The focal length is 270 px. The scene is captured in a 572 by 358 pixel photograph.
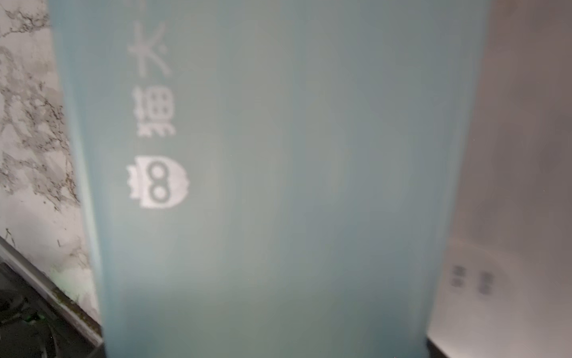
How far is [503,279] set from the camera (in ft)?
0.440

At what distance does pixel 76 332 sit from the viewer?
0.230m

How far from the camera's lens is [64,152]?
0.227 meters

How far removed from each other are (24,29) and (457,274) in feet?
1.316

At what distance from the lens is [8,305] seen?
242 mm

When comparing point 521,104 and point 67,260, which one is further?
point 67,260

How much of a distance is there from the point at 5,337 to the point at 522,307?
1.165 feet

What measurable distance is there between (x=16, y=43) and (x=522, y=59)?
15.86 inches

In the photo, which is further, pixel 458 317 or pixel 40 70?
pixel 40 70

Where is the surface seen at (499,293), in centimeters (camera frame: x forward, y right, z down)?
(13.5, 9.5, 4.8)

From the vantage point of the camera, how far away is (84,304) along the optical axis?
231 mm

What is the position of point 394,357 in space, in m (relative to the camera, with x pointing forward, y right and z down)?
(0.066, 0.024, 0.038)

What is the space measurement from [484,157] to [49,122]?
13.14 inches

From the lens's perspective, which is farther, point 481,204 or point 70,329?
point 70,329

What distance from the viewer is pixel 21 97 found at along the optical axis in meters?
0.244

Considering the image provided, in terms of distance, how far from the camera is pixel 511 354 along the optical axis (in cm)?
13.5

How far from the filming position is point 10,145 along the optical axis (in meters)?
0.256

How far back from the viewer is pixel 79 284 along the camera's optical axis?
0.761 feet

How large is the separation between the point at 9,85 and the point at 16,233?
149mm

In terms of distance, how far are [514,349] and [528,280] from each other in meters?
0.030

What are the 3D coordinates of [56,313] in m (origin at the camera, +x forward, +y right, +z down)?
(0.238, -0.221, 0.120)
